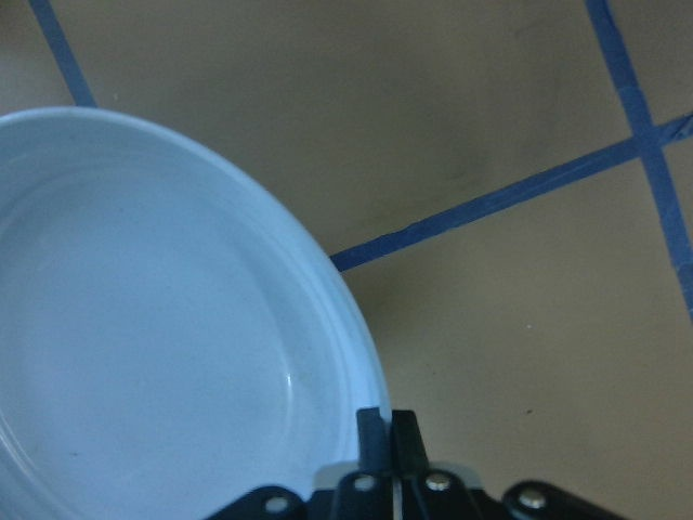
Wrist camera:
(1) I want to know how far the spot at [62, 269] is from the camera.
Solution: 19.0 cm
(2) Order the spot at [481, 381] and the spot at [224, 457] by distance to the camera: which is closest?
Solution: the spot at [224, 457]
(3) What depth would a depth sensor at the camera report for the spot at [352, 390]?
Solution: 19.5 cm
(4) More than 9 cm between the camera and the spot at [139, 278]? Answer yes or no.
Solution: yes
